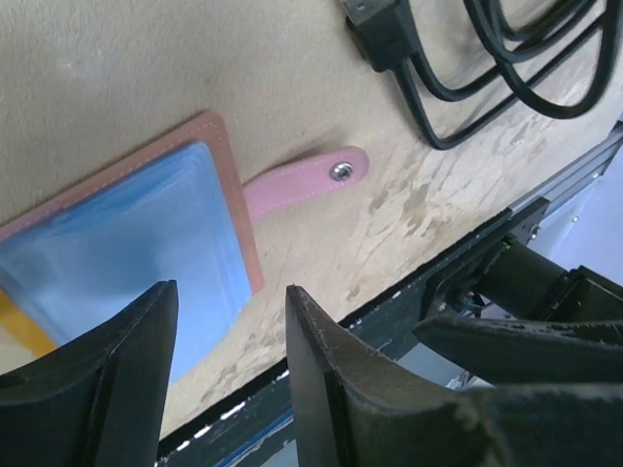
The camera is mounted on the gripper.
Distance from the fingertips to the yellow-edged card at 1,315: 7 cm.
